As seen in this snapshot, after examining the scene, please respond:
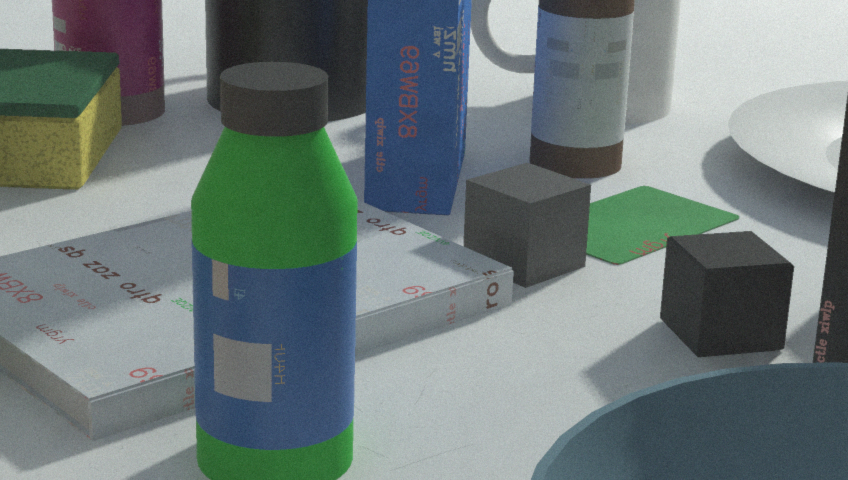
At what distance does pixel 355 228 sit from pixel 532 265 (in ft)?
0.56

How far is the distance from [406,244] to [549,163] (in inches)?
5.81

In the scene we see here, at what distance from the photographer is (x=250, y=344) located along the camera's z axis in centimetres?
45.5

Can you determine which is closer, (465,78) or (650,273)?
(650,273)

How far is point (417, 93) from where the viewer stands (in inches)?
26.66

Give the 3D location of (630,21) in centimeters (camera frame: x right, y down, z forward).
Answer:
(9.3, -9.9, 73.3)

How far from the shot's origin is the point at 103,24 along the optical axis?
0.78 m

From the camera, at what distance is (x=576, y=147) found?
0.74 metres

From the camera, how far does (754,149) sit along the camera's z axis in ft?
2.46

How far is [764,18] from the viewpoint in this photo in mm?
1064

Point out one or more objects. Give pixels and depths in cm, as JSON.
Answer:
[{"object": "bottle", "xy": [274, 284], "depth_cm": 44.8}, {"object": "block", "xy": [528, 221], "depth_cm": 61.4}]

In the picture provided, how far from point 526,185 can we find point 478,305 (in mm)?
60

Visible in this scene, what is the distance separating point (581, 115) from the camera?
737 millimetres

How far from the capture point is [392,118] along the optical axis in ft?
2.24

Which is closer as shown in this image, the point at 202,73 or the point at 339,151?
the point at 339,151

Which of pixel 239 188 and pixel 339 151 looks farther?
pixel 339 151

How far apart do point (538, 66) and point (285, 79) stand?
0.31 m

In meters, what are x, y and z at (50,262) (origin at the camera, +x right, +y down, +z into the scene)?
(-0.137, 0.008, 0.595)
